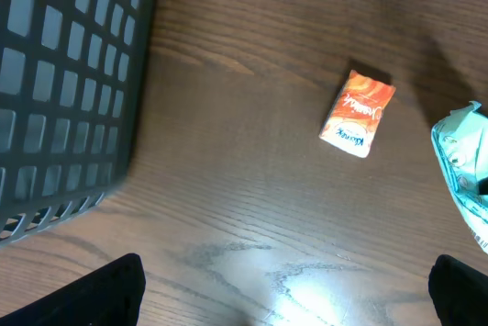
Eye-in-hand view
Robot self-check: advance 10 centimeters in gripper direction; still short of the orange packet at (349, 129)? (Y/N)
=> Y
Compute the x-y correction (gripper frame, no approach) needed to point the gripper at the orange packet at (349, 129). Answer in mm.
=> right 62 millimeters / down 23 millimeters
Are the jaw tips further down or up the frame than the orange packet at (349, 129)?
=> down
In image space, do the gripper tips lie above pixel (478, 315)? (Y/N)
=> Y
